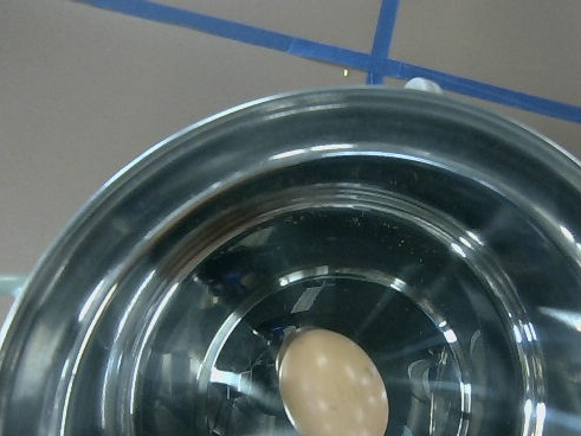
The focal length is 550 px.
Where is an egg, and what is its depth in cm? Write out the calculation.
Position in the image: (333, 391)
Endpoints: (287, 415), (376, 370)
Apparent size = √((376 - 287)² + (415 - 370)²) = 100 px
Real size ≈ 4.3 cm
Depth = focal length · real size / apparent size = 550 · 4.3 / 100 = 23.6 cm
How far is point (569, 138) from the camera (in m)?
0.329
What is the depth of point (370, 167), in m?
0.202
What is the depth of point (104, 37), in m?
0.287
